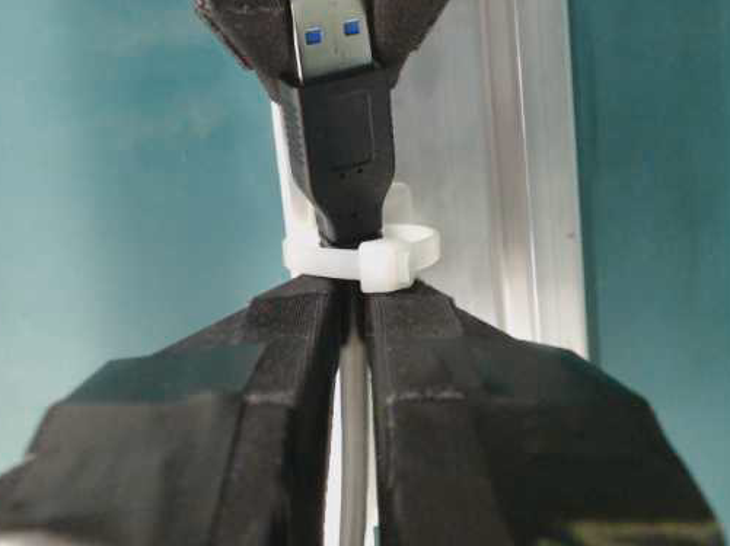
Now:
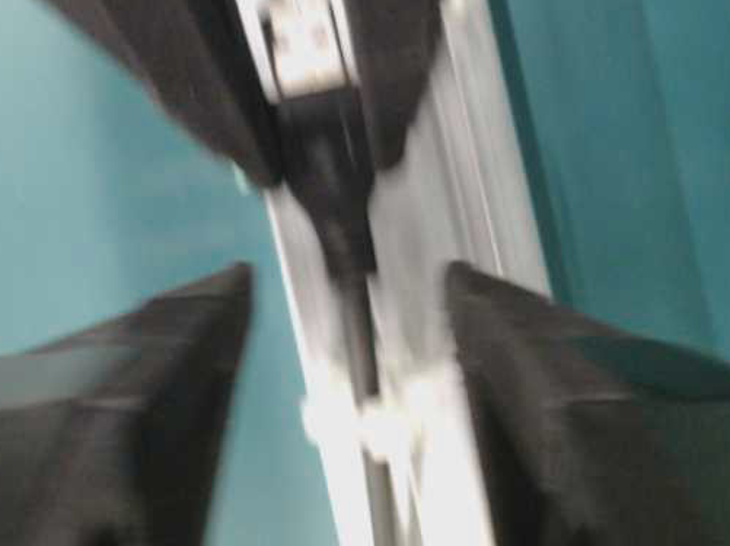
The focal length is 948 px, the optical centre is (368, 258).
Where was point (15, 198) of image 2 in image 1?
out of view
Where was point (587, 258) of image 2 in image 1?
[607, 97]
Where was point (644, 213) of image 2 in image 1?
[677, 52]
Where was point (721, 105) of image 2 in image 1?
out of view
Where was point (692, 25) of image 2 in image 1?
out of view
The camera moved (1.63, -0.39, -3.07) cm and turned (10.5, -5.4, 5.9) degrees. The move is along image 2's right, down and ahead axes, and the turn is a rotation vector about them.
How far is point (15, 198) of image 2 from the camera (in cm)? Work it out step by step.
Same point in image 1: out of view, so can't triangulate
Depth ≈ 24.5 cm
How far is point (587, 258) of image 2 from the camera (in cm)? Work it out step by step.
Same point in image 1: (607, 97)
Lens distortion: small
Corrected for the turn = (607, 97) rotated by (-10.5, 5.4, -5.9) degrees = (691, 242)
Disparity in x = 691 − 587 = 104 px
Pixels from centre = 691 − 368 = 323 px
Depth = (focal length × move right − pixels from centre × move ahead) ÷ disparity = (948 × 1.63 − 323 × (-3.07)) ÷ 104 = (1545.24 − (-991.61)) ÷ 104 = 2536.85 ÷ 104 = 24.4 cm
